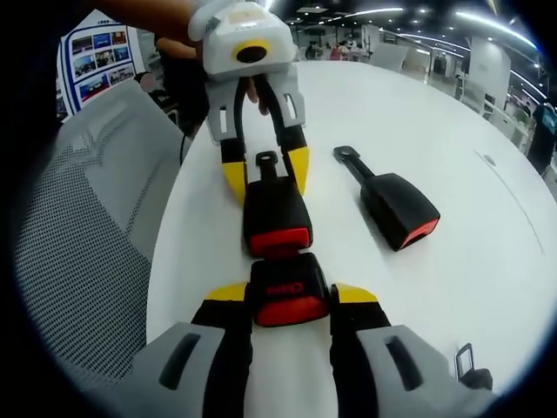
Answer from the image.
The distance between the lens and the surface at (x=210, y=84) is fourteen centimetres.
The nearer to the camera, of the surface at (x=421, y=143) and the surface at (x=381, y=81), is the surface at (x=421, y=143).
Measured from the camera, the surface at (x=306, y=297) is ten centimetres away.
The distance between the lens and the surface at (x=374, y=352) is four centimetres.
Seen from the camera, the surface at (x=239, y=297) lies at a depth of nine centimetres.
